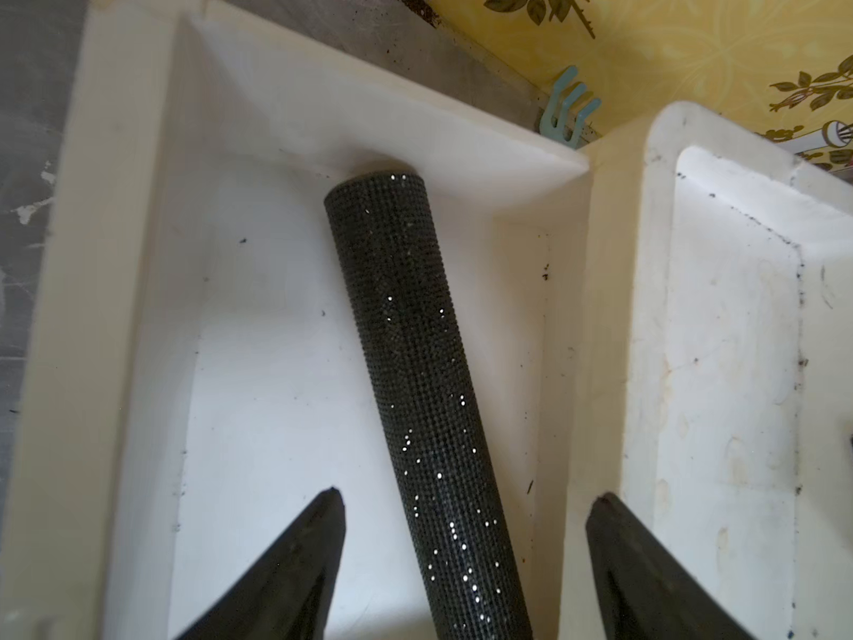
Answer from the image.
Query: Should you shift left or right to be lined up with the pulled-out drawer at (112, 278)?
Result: left
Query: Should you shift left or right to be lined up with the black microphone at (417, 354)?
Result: left
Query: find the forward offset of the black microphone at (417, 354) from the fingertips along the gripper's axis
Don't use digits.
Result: forty-five millimetres
